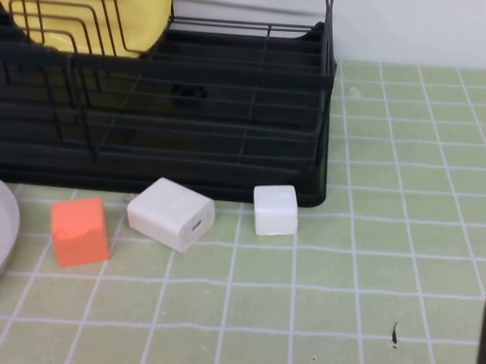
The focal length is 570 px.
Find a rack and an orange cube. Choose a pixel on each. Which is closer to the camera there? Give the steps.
Rack: pixel (220, 110), depth ≈ 60.4 cm
Orange cube: pixel (80, 239), depth ≈ 42.8 cm
Depths: 42.8 < 60.4
Closer: orange cube
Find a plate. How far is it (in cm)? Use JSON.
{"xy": [82, 25], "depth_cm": 61.7}
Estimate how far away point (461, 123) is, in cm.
64.9
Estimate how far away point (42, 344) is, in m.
0.393
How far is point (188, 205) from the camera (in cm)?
46.5
